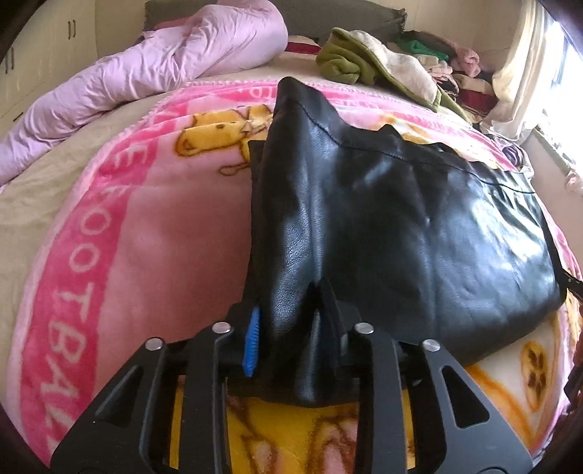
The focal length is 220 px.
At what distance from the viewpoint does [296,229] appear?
117 mm

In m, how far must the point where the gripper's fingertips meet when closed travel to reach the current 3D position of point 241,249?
0.051

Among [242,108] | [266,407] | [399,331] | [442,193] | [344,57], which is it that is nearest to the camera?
[266,407]

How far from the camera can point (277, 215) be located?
0.387 ft

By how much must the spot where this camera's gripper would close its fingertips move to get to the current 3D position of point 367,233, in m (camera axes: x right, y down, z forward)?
(0.055, -0.033, 0.023)

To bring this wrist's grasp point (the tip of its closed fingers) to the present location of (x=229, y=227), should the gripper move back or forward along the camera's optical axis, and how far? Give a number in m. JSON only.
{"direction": "forward", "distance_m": 0.040}

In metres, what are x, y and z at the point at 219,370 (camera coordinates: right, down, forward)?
(-0.023, 0.046, 0.061)

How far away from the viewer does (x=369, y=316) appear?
123 millimetres

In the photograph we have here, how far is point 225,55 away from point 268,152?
0.653 metres

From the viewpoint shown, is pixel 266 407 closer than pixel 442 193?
Yes

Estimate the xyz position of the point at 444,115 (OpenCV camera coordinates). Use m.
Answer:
(0.592, -0.449, 0.624)

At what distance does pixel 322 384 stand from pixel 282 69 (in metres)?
0.897

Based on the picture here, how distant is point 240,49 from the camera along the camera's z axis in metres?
0.530

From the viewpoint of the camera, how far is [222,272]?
0.482 feet

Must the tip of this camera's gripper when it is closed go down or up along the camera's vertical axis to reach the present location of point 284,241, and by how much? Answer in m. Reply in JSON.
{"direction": "up", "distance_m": 0.030}

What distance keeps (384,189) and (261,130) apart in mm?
176

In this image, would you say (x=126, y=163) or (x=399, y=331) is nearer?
(x=399, y=331)

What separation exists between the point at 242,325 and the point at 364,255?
0.315 feet

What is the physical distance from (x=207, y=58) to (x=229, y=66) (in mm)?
118

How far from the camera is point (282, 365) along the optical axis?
0.303ft

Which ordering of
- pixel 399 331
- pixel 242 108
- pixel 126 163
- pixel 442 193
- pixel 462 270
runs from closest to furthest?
pixel 399 331 < pixel 462 270 < pixel 442 193 < pixel 126 163 < pixel 242 108

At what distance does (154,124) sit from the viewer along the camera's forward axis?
0.275m

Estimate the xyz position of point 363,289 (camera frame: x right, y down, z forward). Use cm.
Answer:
(4.6, 3.6, 13.2)

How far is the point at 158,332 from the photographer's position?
114mm

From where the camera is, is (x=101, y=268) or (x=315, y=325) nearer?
(x=315, y=325)

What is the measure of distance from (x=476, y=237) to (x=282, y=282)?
19.8 cm

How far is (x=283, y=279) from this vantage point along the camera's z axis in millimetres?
106
